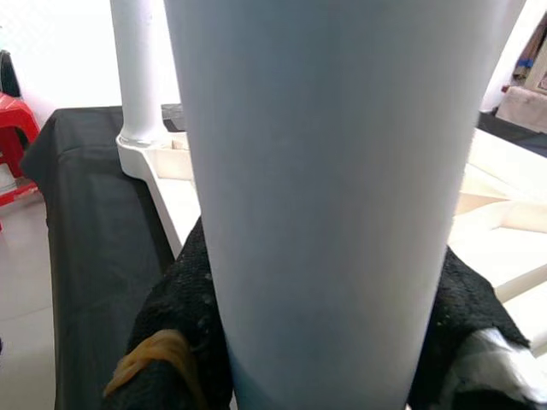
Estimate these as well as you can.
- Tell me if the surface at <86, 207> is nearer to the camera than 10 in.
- No.
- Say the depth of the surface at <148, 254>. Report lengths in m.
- 0.269 m.
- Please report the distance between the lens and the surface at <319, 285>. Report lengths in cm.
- 5.1 cm.
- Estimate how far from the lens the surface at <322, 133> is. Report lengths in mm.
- 45 mm.
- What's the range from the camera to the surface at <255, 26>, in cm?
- 4.1 cm.
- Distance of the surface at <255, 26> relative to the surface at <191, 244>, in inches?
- 1.9 in.
